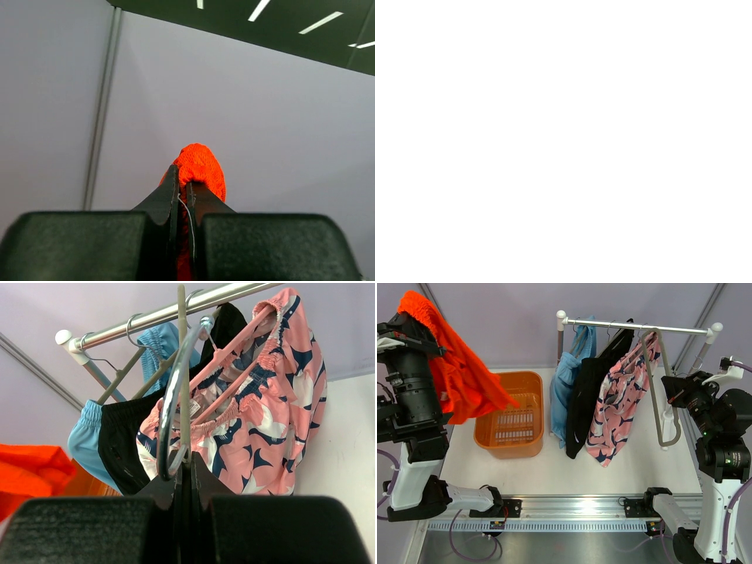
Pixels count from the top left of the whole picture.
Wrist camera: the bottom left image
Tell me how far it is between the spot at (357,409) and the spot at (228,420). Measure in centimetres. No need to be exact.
Straight line: 47 centimetres.
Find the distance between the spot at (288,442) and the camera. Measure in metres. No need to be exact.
Close to 0.43 metres.
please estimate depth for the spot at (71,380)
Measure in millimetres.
Its depth is about 936 millimetres.
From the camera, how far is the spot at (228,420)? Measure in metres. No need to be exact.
0.34 metres, roughly.
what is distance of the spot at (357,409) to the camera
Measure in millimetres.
Its depth is about 609 millimetres.
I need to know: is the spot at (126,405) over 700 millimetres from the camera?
No.
